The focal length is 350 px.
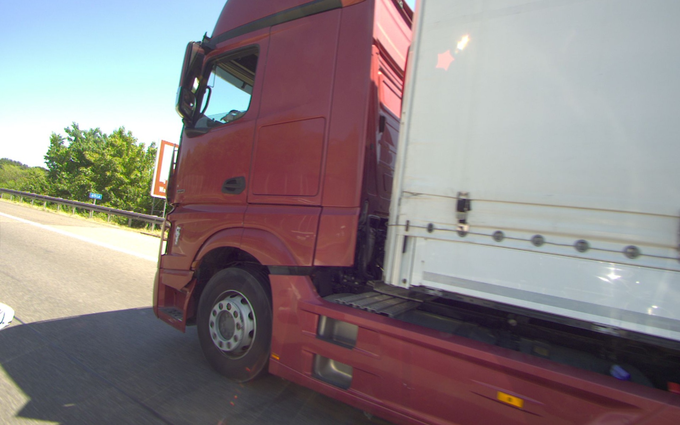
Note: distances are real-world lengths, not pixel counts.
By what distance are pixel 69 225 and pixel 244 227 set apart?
14.7 meters

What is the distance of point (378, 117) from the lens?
2422 millimetres

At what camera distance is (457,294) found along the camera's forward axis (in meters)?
3.70

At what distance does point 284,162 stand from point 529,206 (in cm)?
181

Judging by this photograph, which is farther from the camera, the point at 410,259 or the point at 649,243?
the point at 410,259

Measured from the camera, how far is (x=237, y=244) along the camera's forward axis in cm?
315

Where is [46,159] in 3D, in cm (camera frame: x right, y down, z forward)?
(-2630, -533, 3120)

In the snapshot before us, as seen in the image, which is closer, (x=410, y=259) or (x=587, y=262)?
(x=587, y=262)

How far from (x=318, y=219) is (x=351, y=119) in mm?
752

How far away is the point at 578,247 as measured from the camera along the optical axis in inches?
70.0

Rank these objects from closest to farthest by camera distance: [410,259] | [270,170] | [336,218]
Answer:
[410,259] → [336,218] → [270,170]

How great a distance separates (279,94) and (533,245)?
2.35 m

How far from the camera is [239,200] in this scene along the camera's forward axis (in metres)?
3.22

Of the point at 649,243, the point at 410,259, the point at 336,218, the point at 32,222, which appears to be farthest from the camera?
the point at 32,222

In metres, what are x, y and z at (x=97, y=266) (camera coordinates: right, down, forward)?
(-5.05, 0.88, 7.22)

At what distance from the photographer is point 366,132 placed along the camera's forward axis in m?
2.45

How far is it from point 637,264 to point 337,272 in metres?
1.66

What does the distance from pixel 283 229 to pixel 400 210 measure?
100 cm

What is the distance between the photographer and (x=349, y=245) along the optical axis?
2.48 m

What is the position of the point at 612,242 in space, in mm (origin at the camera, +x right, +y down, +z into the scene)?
(1300, 95, 1676)

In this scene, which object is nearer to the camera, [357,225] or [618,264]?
[618,264]

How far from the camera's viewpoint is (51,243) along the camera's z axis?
9344 millimetres

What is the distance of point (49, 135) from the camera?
30.9m
